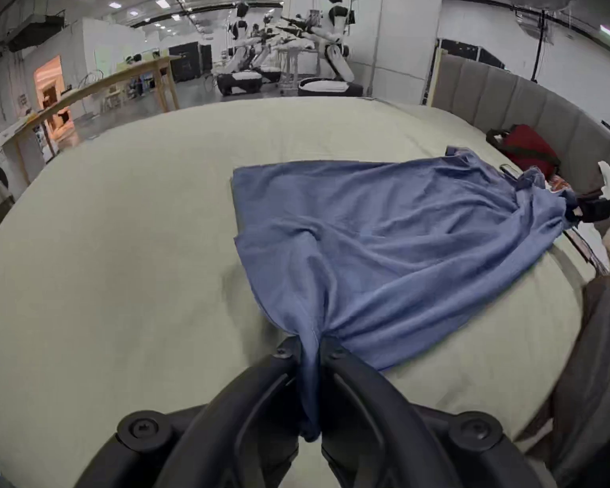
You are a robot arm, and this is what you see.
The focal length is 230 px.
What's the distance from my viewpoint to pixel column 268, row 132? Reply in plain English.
I'd say 0.49 m.
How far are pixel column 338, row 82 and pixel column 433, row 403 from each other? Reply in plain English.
Roughly 2.71 m.
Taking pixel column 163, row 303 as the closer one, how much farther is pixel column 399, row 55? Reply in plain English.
About 1.87 m further away.
